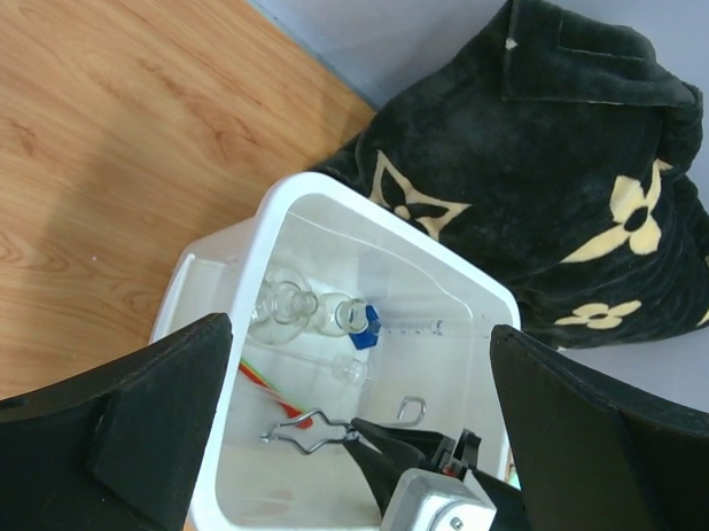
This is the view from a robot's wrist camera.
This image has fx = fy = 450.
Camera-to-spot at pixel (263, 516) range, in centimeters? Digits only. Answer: 26.7
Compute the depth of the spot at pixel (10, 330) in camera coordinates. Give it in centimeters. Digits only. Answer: 32.1
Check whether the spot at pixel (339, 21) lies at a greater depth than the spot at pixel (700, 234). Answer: No
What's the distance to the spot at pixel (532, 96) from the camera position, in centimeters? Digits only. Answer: 38.9
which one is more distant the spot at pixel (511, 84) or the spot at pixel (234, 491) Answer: spot at pixel (511, 84)
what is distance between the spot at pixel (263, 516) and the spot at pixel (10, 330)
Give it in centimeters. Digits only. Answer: 22.5
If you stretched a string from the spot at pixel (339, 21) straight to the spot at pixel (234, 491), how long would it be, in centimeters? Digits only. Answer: 47.1
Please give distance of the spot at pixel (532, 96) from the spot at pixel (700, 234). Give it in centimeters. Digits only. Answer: 40.0
